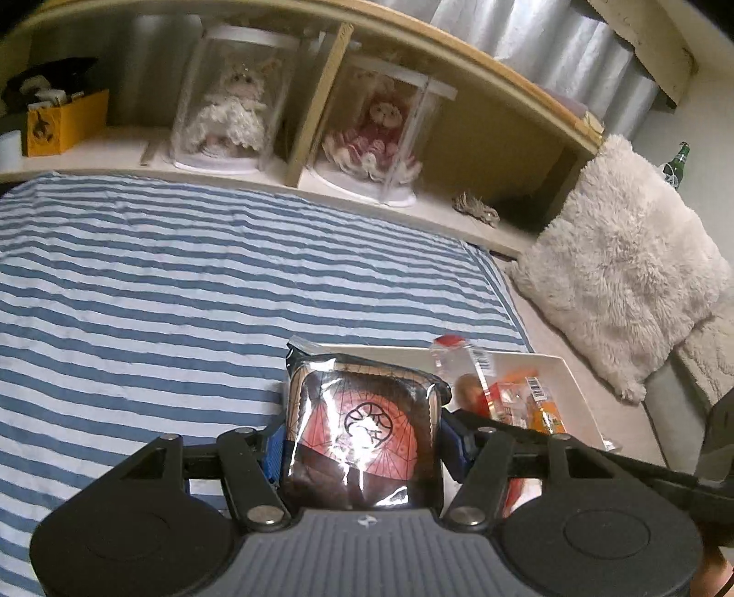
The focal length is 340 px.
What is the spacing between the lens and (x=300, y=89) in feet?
1.305

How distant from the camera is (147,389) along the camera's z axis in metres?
0.214

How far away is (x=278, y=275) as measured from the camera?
0.339 m

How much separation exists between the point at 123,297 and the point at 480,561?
314 mm

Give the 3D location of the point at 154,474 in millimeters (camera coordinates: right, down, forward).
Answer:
(-60, 40, 78)

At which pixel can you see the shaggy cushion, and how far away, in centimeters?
(633, 276), 40.8 centimeters

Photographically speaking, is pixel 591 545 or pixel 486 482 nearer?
pixel 591 545

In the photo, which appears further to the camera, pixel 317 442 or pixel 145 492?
pixel 317 442

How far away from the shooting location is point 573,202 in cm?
48.0

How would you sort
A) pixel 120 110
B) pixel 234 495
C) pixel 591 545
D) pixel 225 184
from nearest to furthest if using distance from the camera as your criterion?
pixel 591 545, pixel 234 495, pixel 225 184, pixel 120 110

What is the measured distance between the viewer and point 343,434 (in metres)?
0.124

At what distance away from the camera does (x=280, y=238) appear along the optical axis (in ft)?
1.224

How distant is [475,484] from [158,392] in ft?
0.753

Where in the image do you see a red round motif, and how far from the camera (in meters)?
(362, 423), 0.127 meters

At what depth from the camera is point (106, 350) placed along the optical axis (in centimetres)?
21.2

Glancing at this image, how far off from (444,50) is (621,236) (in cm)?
37.9

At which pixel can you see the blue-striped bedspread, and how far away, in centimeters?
[183, 285], 28.2 centimeters

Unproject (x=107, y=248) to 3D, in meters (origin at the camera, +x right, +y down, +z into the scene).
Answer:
(-0.260, -0.088, 0.265)

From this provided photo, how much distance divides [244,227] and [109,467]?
28.8 centimetres

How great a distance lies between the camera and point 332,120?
46.9 cm
